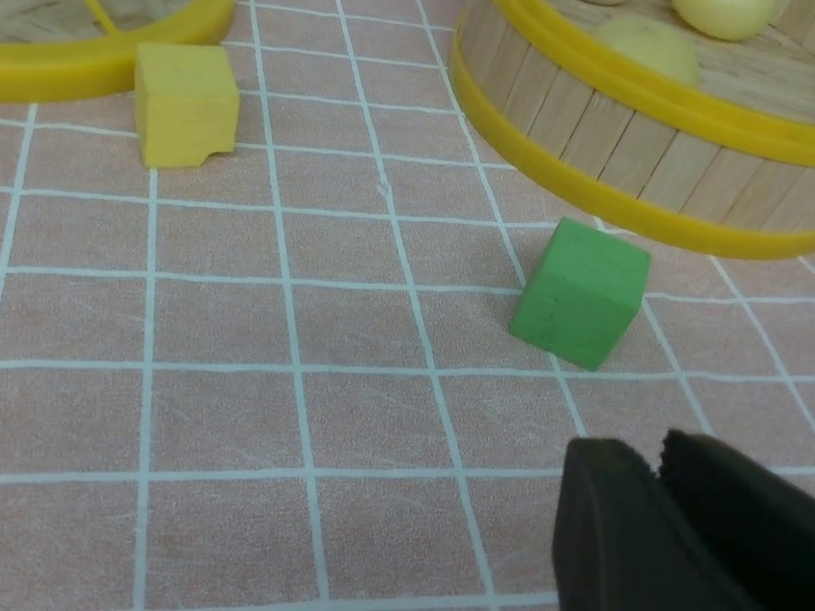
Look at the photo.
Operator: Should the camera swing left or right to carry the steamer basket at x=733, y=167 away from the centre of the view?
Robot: left
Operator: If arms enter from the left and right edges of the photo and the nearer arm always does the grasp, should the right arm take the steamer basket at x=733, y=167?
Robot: yes
